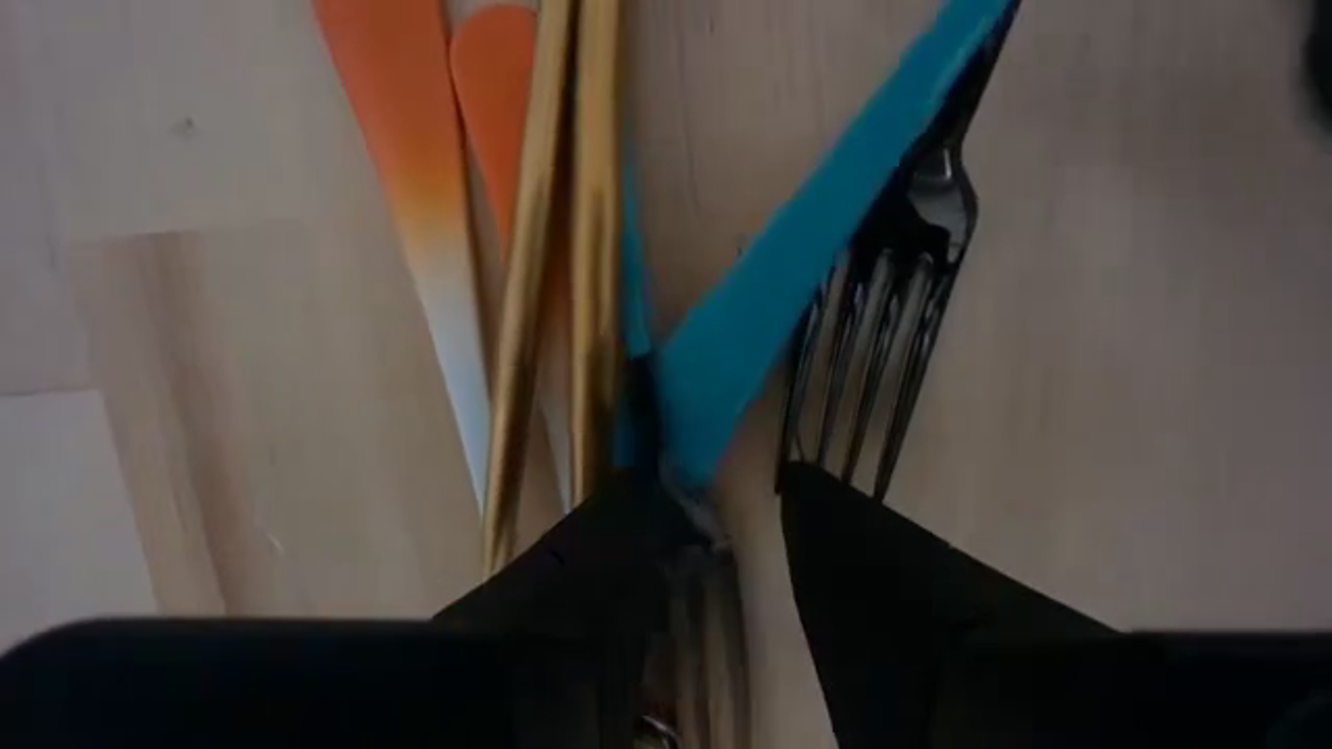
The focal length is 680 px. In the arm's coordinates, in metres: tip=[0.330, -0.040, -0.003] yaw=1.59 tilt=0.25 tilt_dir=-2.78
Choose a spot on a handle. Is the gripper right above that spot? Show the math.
Handle: at (677, 442)
Going straight down, the gripper lands at: (732, 496)
Offset right in the image ≈ -0.009 m
Offset up in the image ≈ 0.009 m
Image right, in the arm's axes = (cos(yaw), sin(yaw)) = (cos(1.59), sin(1.59)) = (-0.019, 1.000)
Image up, in the arm's axes = (-sin(yaw), cos(yaw)) = (-1.000, -0.019)
Move = offset right * image right + offset up * image up = -0.009 * (-0.019, 1.000) + 0.009 * (-1.000, -0.019) = (-0.009, -0.009) m
Goal = tip + move = (0.330, -0.040) + (-0.009, -0.009) = (0.321, -0.049) m
Length of the move = sqrt((-0.009)^2 + (-0.009)^2) = 0.013 m
Lined up (within 0.02 m)? 0.013 < 0.02, so yes
